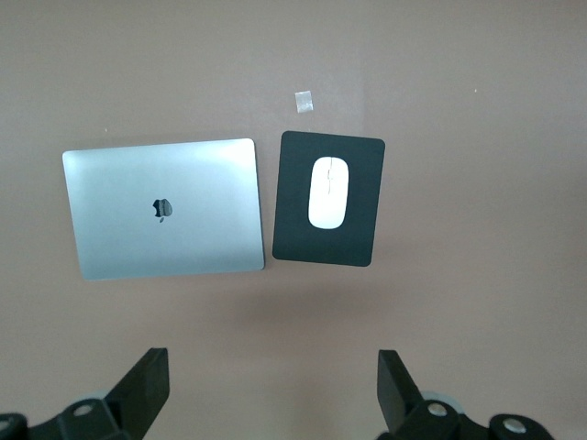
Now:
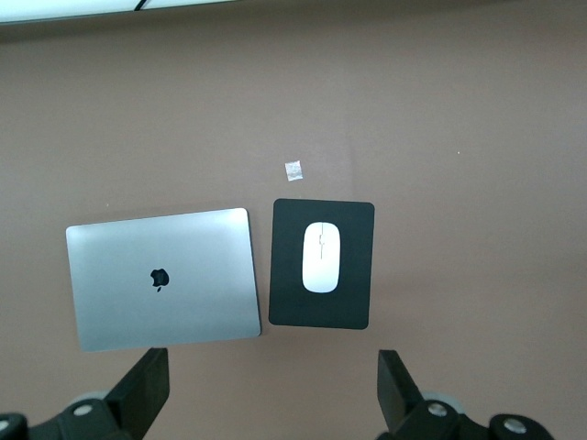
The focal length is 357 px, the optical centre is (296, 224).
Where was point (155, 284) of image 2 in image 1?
[158, 214]
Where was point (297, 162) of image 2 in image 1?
[308, 93]
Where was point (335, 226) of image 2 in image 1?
[344, 162]
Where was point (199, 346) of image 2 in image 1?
[202, 277]
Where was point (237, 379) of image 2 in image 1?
[239, 310]
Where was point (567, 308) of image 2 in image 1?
[563, 253]
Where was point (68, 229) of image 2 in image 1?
[64, 154]
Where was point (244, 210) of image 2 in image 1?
[251, 141]
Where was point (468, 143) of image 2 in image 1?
[486, 80]
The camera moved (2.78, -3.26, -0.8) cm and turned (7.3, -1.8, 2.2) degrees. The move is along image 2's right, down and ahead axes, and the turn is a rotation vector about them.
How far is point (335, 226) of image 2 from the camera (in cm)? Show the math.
Match in image 1: (344, 162)
Lens distortion: small
Corrected for the turn = (344, 162) rotated by (-7.3, 1.8, -2.2) degrees = (353, 206)
Parallax in y = 206 - 226 = -20 px
Pixels from centre = 206 - 224 = -18 px
Depth = (focal length * move down - pixels from centre * move ahead) / parallax = (357 * (-3.26) - (-18) * (-0.8)) / (-20) = (-1163.82 - 14.4) / (-20) = -1178.22 / (-20) = 58.9 cm
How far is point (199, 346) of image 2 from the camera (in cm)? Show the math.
Match in image 1: (202, 277)
Lens distortion: small
Corrected for the turn = (202, 277) rotated by (-7.3, 1.8, -2.2) degrees = (214, 328)
Parallax in y = 328 - 346 = -18 px
Pixels from centre = 328 - 224 = 104 px
Depth = (focal length * move down - pixels from centre * move ahead) / parallax = (357 * (-3.26) - 104 * (-0.8)) / (-18) = (-1163.82 - (-83.2)) / (-18) = -1080.62 / (-18) = 60.0 cm
